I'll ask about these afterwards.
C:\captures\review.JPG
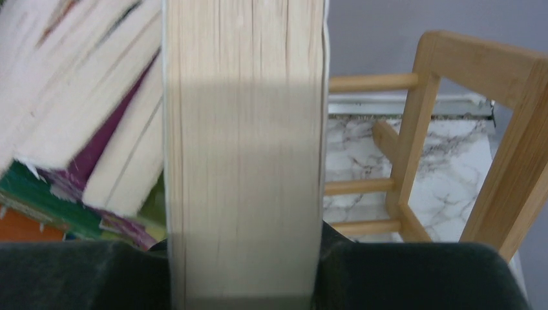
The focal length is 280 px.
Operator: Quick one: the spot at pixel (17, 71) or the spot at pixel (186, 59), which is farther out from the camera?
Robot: That's the spot at pixel (17, 71).
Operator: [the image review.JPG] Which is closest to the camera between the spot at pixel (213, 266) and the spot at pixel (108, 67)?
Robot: It's the spot at pixel (213, 266).
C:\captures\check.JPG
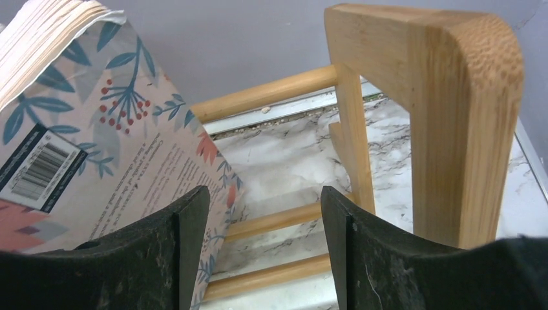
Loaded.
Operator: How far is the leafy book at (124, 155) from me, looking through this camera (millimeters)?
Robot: About 124 millimetres from the camera.
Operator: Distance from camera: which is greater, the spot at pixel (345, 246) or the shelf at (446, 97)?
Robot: It's the spot at pixel (345, 246).
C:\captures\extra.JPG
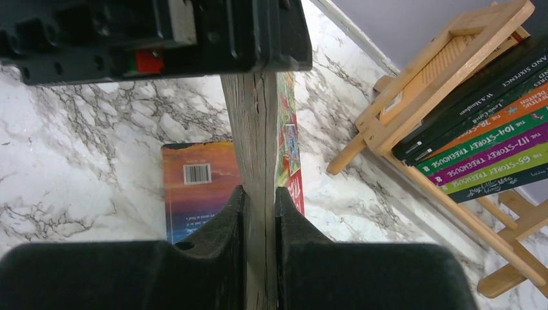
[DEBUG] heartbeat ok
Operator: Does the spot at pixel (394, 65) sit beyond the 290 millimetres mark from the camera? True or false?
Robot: true
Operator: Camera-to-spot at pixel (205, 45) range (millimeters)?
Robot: 72 millimetres.
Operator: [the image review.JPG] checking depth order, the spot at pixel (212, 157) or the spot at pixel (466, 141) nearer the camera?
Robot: the spot at pixel (212, 157)
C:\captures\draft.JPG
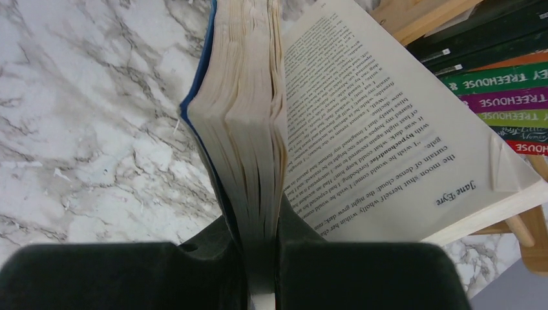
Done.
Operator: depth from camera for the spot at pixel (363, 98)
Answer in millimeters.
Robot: It's 173 millimetres away.
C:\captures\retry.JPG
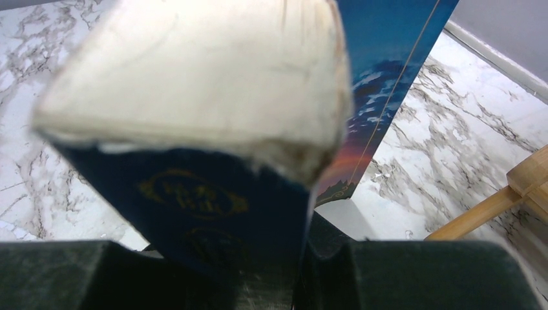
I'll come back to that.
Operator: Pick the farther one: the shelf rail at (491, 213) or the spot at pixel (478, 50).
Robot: The spot at pixel (478, 50) sits farther back.
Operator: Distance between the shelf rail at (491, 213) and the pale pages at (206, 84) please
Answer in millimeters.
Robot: Roughly 222 millimetres in a straight line.
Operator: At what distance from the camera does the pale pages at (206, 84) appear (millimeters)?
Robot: Approximately 37 millimetres.
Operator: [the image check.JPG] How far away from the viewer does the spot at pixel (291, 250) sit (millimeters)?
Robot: Maybe 288 millimetres.
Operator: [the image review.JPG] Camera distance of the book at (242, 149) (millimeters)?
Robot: About 67 millimetres.
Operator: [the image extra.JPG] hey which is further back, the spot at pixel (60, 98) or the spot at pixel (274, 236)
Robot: The spot at pixel (60, 98).
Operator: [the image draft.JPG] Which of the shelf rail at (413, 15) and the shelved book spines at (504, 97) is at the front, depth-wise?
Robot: The shelf rail, I think.
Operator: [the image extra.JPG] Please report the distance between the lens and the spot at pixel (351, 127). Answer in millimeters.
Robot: It's 458 millimetres away.
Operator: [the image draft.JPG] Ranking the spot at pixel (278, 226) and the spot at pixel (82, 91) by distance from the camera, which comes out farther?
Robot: The spot at pixel (82, 91), it's more distant.
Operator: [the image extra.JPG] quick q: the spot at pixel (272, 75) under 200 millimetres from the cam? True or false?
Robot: true
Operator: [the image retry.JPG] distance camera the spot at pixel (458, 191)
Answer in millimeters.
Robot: That's 255 millimetres.
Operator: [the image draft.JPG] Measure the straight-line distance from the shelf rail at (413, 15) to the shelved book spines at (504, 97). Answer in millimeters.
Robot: About 121 millimetres apart.
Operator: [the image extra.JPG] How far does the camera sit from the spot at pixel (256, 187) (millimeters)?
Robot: Maybe 120 millimetres.
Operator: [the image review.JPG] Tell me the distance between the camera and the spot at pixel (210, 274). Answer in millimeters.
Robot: About 69 millimetres from the camera.
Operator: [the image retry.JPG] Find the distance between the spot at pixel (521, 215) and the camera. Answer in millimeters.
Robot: Around 240 millimetres.
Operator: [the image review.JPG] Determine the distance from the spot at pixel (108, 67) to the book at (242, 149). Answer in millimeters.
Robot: Best guess: 98 millimetres.
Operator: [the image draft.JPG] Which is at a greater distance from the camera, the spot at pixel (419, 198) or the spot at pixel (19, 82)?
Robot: The farther one is the spot at pixel (19, 82).
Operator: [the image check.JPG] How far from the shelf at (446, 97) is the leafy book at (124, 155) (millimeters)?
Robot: 125 millimetres
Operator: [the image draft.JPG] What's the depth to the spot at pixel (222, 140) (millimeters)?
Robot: Maybe 74 millimetres.
